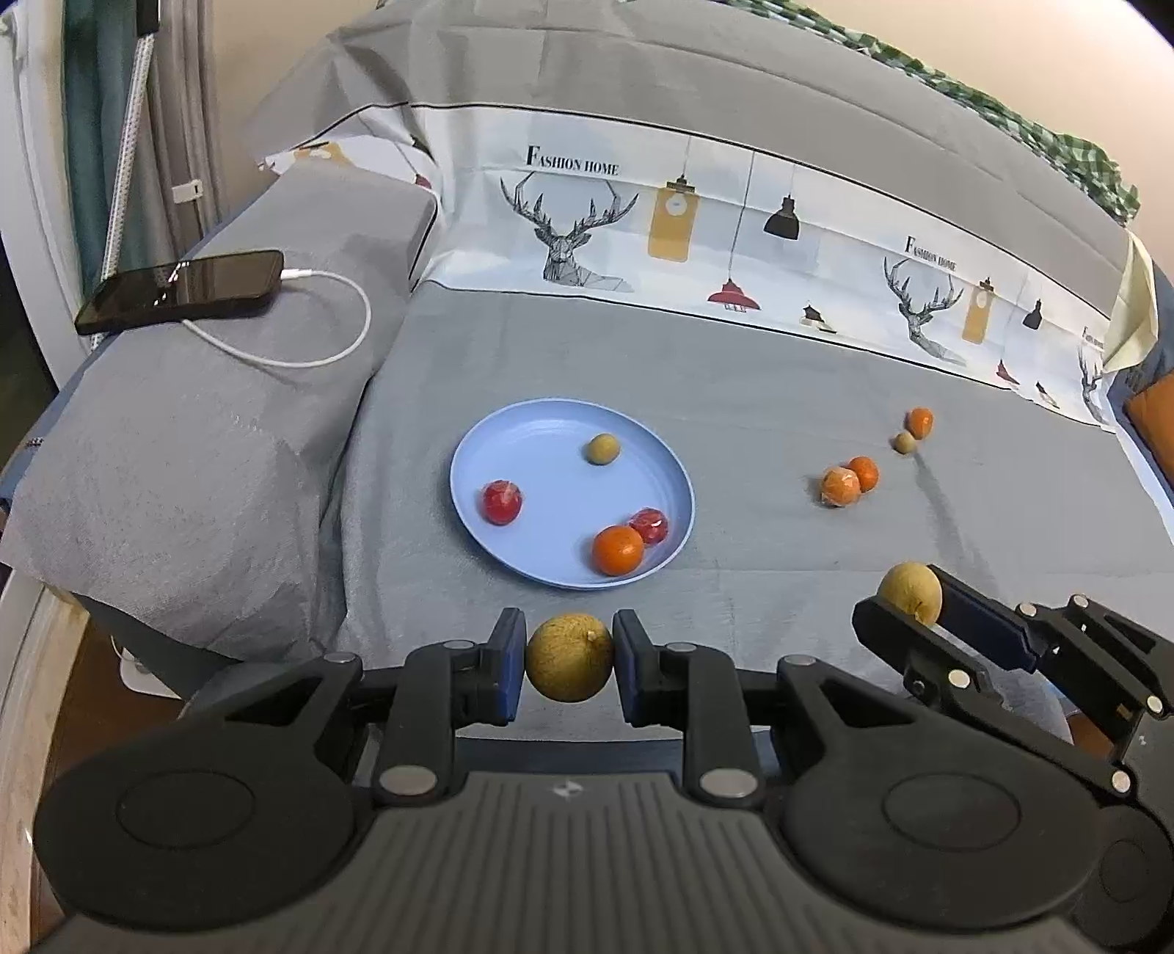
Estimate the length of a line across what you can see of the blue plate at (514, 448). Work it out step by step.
True size ≈ 19.8 cm
Edge pixels: (450, 462), (691, 528)
Size in pixels = √((691 − 450)² + (528 − 462)²) = 250 px
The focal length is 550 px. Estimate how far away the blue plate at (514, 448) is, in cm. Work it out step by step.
Depth = focal length × true size ÷ size in pixels = 550 × 19.8 ÷ 250 = 43.6 cm
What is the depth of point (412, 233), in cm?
48.6
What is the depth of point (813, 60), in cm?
54.7
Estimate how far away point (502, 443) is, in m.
0.470
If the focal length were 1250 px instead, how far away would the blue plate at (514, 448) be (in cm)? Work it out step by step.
Depth = focal length × true size ÷ size in pixels = 1250 × 19.8 ÷ 250 = 99.0 cm
